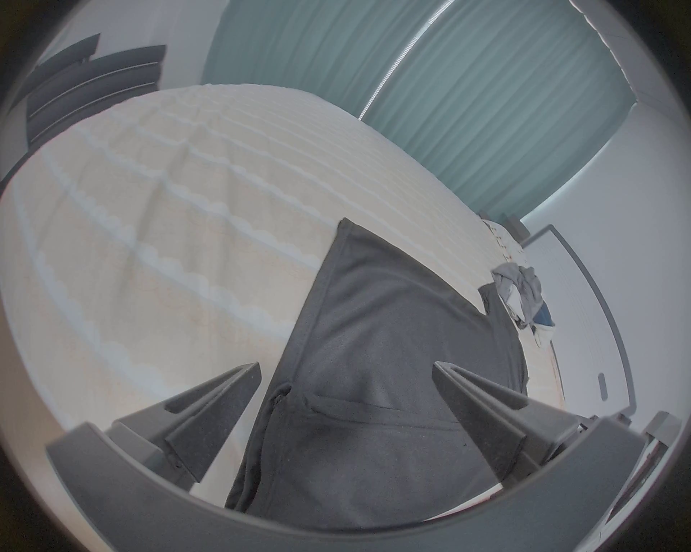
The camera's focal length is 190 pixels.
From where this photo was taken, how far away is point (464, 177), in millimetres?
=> 1286 millimetres
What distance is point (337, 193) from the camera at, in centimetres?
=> 29 centimetres
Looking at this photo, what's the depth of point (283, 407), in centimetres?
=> 11 centimetres
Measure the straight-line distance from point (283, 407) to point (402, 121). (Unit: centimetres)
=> 165 centimetres
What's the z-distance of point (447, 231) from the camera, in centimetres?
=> 49 centimetres
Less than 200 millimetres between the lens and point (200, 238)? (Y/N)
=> Y
